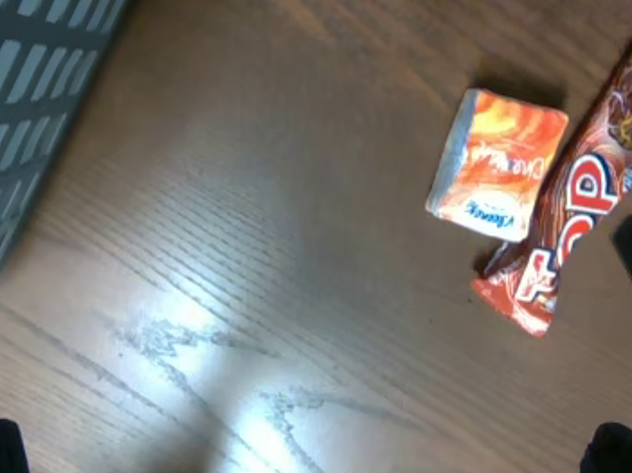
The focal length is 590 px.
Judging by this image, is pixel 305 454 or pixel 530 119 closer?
pixel 530 119

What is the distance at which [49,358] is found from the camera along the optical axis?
0.386 metres

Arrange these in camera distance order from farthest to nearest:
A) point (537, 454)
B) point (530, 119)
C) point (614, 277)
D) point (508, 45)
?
point (537, 454), point (614, 277), point (508, 45), point (530, 119)

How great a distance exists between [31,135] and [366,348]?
229mm

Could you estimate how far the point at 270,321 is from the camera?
1.226 ft

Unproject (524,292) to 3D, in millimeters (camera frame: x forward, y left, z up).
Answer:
(335, -118, -32)

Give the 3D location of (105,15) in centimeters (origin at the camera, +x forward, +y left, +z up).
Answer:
(29.6, 10.8, 11.3)

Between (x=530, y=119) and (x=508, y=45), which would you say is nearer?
(x=530, y=119)

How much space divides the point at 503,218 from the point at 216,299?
180 mm

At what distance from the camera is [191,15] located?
1.112ft

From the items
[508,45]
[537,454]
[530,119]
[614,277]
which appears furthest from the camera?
[537,454]

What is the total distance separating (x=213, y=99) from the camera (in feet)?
1.141

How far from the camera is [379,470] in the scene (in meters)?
0.391

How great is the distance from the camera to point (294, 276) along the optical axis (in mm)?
367

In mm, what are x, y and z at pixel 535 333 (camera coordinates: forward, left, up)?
(346, -129, -57)

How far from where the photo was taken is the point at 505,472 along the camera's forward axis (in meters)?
0.387

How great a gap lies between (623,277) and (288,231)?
0.205m

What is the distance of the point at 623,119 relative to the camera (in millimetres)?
323

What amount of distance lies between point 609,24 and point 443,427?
26.1 centimetres

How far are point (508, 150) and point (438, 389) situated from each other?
0.160 metres

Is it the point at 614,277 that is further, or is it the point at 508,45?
the point at 614,277

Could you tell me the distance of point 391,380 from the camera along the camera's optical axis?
378mm

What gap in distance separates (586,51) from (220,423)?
32.1 cm
